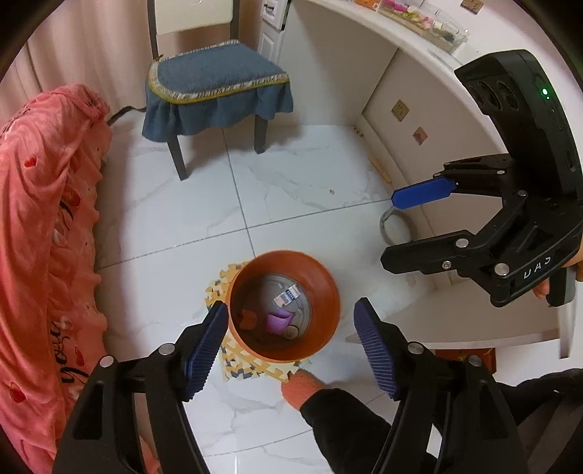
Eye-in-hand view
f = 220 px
Check if the ribbed purple plastic cup at <279, 322> is closer to camera than the white marble tile floor at <292, 182>. Answer yes or no.
Answer:
yes
From the camera, how far is the point at <284, 305> (cm)?
Answer:
62.8
Is the point at <198, 261> at less than 30cm from the camera? Answer yes or no.
Answer:
no
Range to the point at <129, 349> (cm)?
Answer:
56.8
Tell me the distance from the camera to the point at <156, 211>. In cm, please.
Answer:
74.8
Camera distance of the point at <391, 124> (cm)?
Answer:
89.1
Give me the depth of the point at <194, 146>. In cm, please.
Answer:
87.6
What's the length of the vector from the ribbed purple plastic cup at <279, 322> to the point at <391, 124> (cm)?
Answer:
101.9
